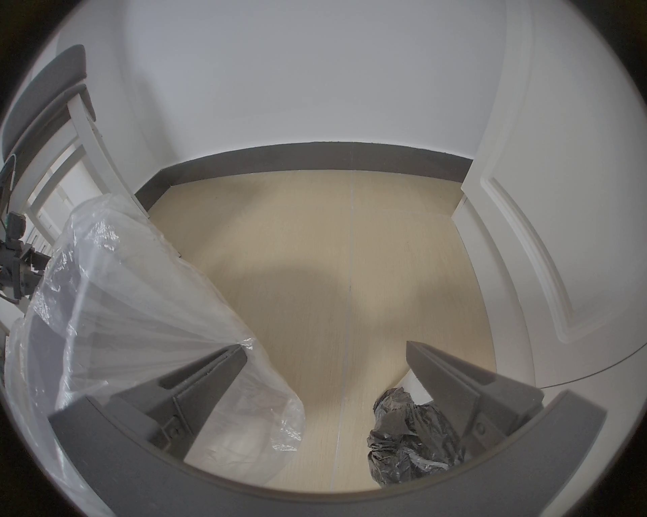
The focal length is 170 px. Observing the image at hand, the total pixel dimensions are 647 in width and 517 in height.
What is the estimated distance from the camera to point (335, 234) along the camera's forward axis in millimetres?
364

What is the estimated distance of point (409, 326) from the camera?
24.8cm

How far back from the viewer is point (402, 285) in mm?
289

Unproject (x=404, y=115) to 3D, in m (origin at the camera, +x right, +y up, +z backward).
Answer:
(0.221, 0.392, -0.363)

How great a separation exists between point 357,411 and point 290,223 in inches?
14.68

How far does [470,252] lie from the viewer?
0.990 feet

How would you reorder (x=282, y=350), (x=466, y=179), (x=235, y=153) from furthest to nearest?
(x=235, y=153)
(x=466, y=179)
(x=282, y=350)

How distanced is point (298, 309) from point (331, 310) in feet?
0.174

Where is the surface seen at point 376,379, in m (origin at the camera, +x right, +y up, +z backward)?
(0.073, -0.167, -0.209)

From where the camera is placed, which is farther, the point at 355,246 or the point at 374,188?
the point at 374,188

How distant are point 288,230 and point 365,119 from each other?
37.5 centimetres

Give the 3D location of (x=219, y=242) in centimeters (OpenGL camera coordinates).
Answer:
(-24.5, 3.9, -37.1)

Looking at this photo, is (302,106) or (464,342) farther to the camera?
(302,106)

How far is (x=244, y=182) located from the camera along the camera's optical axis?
52.9cm

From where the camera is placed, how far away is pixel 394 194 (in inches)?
17.38

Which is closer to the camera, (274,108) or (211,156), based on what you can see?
(274,108)

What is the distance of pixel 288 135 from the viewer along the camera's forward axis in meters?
0.454

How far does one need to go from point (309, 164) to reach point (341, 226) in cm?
29.1

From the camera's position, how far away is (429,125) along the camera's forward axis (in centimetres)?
36.7

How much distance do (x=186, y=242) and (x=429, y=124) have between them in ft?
2.421

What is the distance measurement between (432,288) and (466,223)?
0.183 meters

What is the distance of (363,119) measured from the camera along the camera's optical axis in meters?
0.395

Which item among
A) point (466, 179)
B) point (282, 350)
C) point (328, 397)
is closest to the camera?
point (328, 397)
